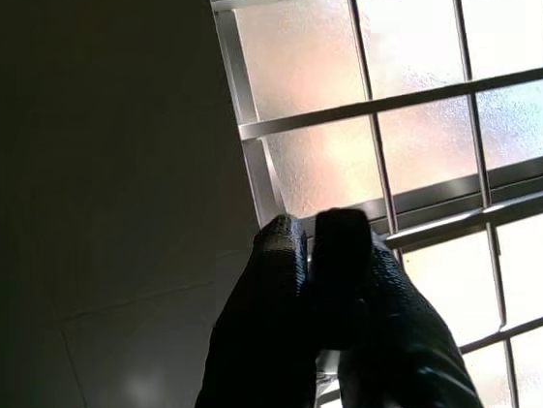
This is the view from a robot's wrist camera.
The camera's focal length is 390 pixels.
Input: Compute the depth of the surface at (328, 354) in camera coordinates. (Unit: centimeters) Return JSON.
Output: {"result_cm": 6.6}
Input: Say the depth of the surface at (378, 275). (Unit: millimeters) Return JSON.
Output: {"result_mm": 70}
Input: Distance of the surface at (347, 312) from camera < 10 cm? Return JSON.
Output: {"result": true}
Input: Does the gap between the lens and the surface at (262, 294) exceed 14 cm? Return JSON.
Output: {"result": false}
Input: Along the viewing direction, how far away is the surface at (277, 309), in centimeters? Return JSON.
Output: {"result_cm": 6.5}
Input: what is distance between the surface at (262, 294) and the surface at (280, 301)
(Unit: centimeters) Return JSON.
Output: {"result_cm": 0.4}
